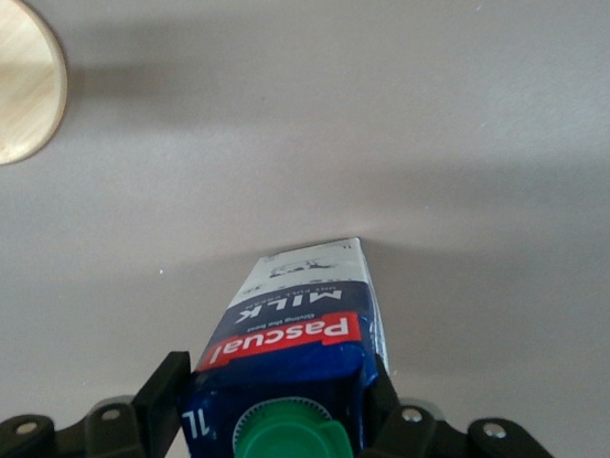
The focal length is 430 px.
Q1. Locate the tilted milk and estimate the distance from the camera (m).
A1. column 291, row 383, 0.124 m

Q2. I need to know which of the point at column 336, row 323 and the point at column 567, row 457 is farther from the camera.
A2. The point at column 567, row 457

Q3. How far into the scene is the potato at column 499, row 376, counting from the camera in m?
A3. Not in view

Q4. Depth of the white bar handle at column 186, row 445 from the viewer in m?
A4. Not visible

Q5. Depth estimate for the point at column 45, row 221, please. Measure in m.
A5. 0.326 m

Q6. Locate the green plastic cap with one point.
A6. column 288, row 454

